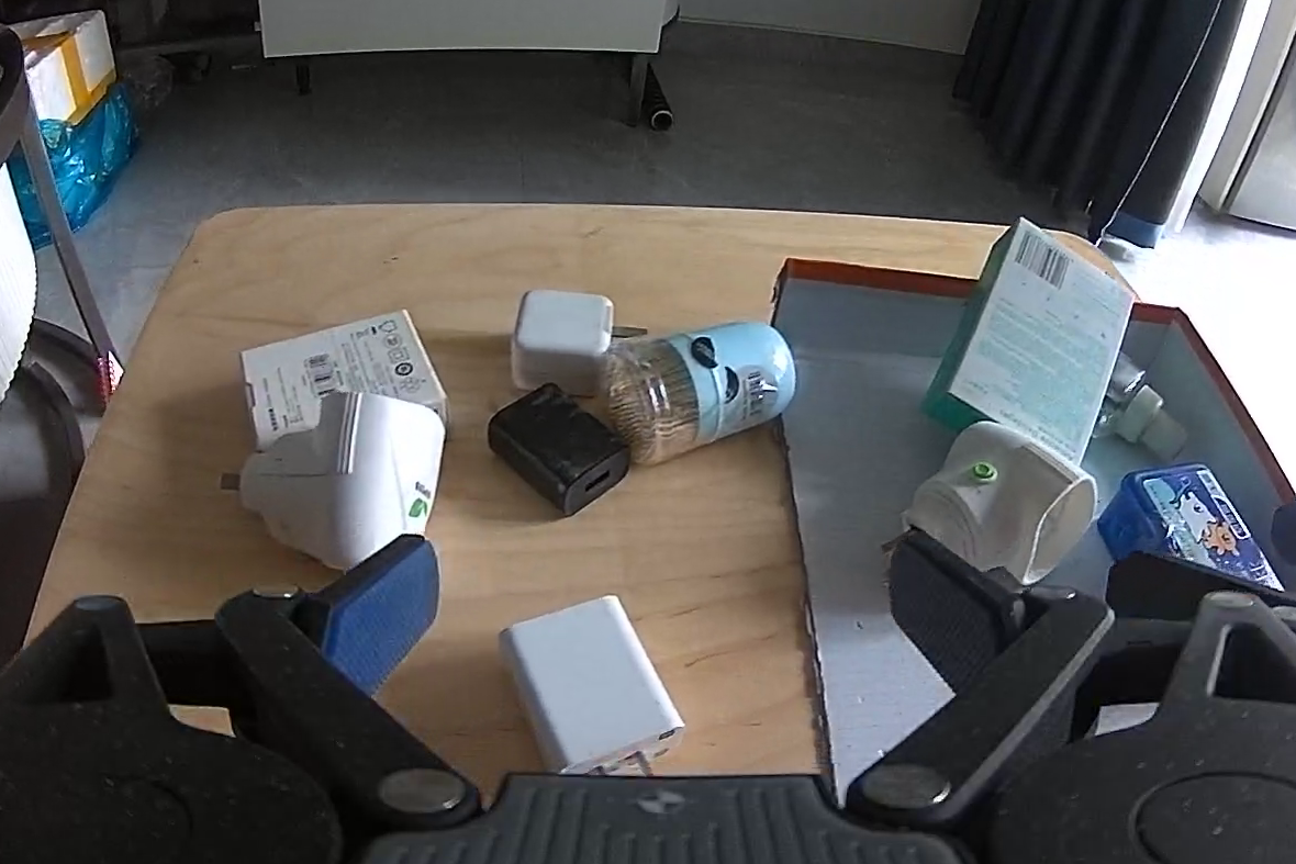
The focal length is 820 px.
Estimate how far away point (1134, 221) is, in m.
1.164
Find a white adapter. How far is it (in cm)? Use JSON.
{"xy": [346, 475], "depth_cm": 23.1}
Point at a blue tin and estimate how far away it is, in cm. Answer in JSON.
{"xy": [1188, 526], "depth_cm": 27.0}
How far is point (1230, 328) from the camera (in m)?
1.130
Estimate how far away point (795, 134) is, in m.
1.336
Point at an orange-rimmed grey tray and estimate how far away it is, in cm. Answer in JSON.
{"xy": [875, 475], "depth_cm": 31.6}
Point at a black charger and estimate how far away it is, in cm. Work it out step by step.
Location: (558, 449)
Edges: (511, 402), (608, 491)
Size in pixels = sqrt((608 - 511)^2 + (491 - 402)^2) = 132 px
Physical size ≈ 4.8 cm
Depth = focal length * physical size / size in pixels = 820 * 4.8 / 132 = 29.8 cm
